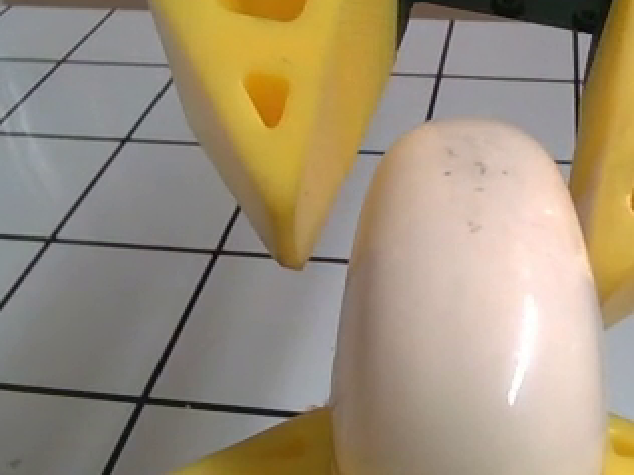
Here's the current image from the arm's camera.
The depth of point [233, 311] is 420 mm.
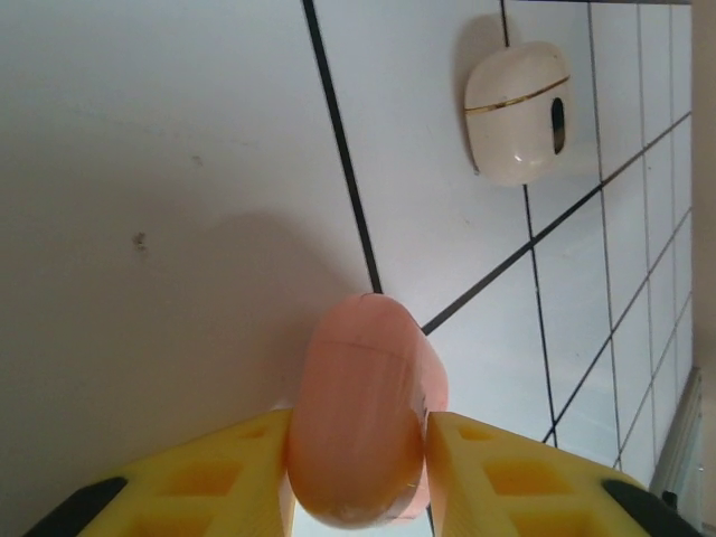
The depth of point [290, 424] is 80 mm.
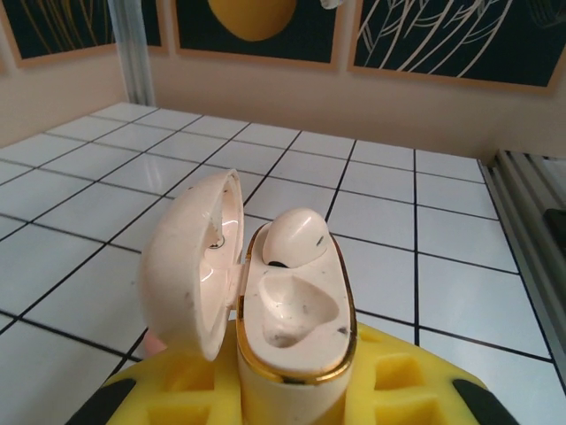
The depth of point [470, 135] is 619 mm.
